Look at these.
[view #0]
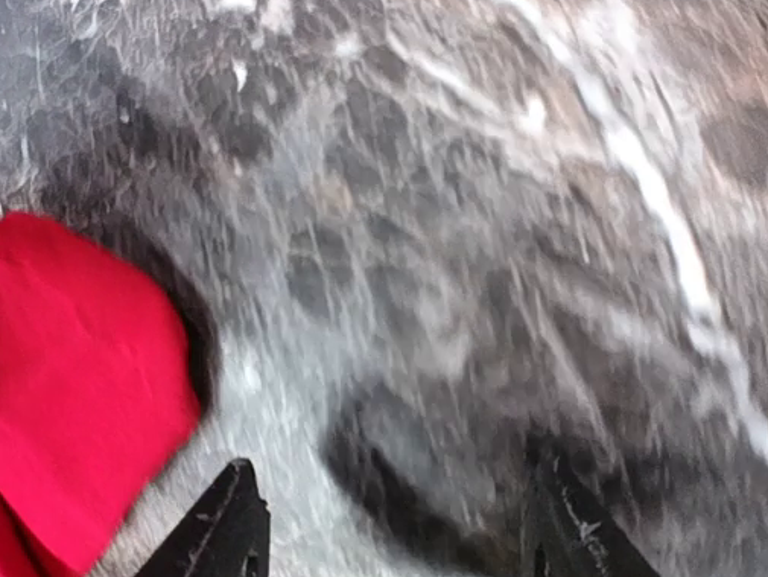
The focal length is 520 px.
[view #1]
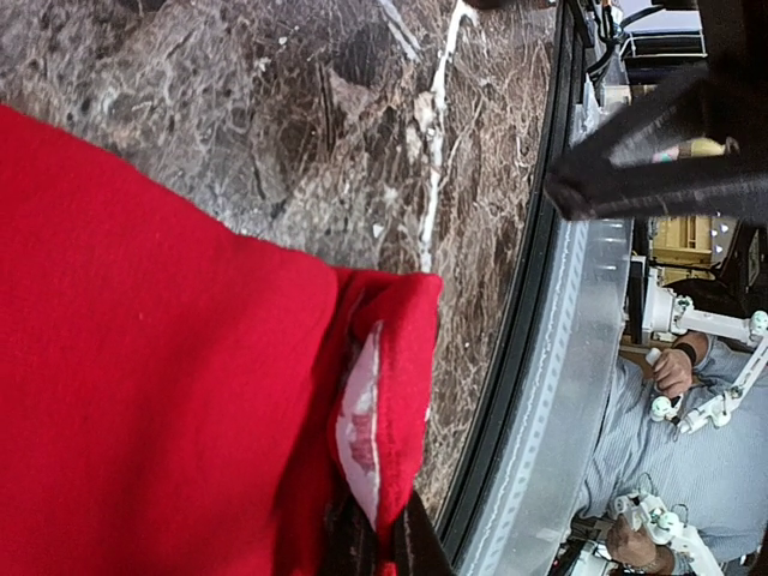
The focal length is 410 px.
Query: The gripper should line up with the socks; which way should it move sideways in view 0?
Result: left
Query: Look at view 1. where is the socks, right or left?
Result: left
